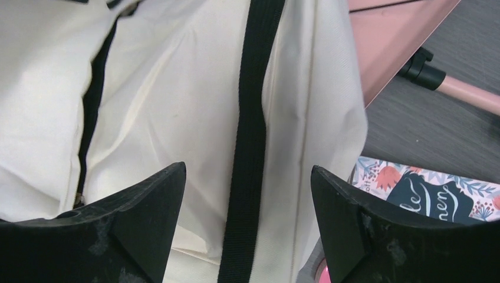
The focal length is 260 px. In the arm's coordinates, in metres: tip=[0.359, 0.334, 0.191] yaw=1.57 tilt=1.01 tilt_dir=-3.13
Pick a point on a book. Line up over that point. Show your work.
Book: pixel (450, 197)
Where the gripper would land: (247, 171)
Offset right in the image ≈ 0.229 m
Offset up in the image ≈ -0.027 m
Image right, in the arm's axes = (cos(yaw), sin(yaw)) = (cos(1.57), sin(1.57)) = (0.001, 1.000)
Image up, in the arm's axes = (-sin(yaw), cos(yaw)) = (-1.000, 0.001)
Move = offset right · image right + offset up · image up = 0.229 · (0.001, 1.000) + (-0.027) · (-1.000, 0.001) = (0.027, 0.229) m
Target = tip + move = (0.359, 0.334) + (0.027, 0.229) = (0.386, 0.563) m
Length of the move = √(0.027² + 0.229²) = 0.231 m
Lined up already (within 0.02 m)? 0.231 ≥ 0.02, so no
